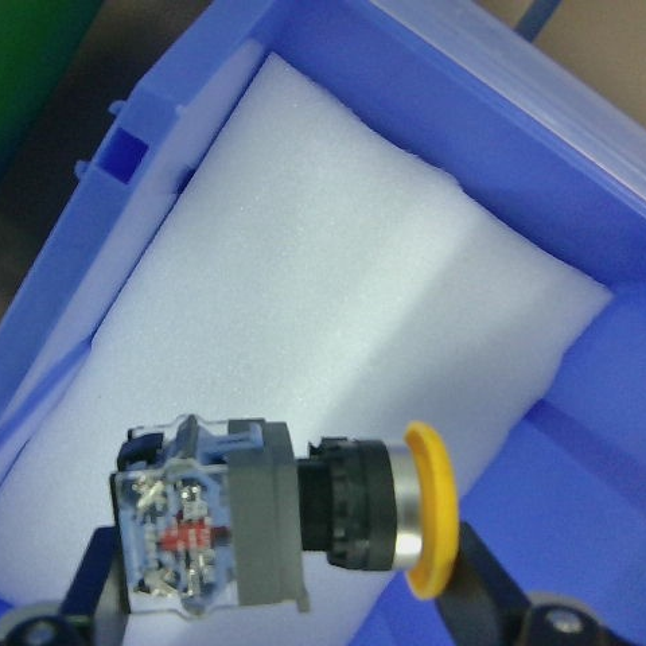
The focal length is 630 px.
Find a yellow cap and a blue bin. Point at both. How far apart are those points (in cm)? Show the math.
Yellow cap: at (428, 578), depth: about 13.9 cm
Blue bin: at (435, 74), depth: about 20.8 cm
Difference in the image plane: about 14.1 cm
Depth difference = 20.8 - 13.9 = 6.9 cm
Distance = sqrt(difference in the image plane^2 + depth difference^2) = sqrt(14.1^2 + 6.9^2) = 15.7 cm
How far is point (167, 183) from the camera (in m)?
0.193
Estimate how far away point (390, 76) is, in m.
0.219
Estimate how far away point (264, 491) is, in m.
0.137
